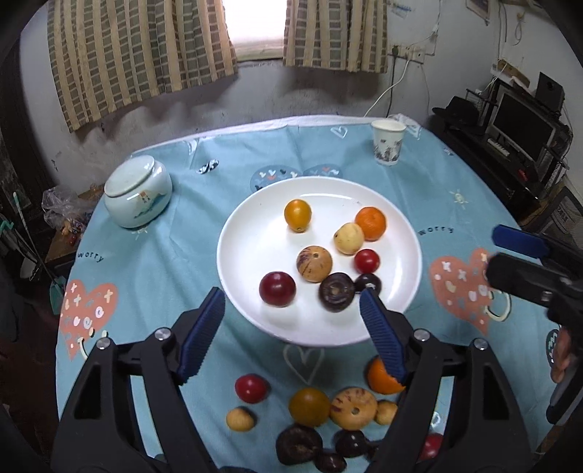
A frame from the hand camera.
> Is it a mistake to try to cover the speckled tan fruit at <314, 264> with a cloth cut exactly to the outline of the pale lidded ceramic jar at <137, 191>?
no
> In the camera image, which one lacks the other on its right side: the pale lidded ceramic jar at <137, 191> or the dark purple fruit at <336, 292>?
the dark purple fruit
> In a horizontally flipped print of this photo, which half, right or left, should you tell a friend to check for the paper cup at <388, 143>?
left
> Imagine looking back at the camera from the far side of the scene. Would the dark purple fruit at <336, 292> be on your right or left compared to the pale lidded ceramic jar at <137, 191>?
left
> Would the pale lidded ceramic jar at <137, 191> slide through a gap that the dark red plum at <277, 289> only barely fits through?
no
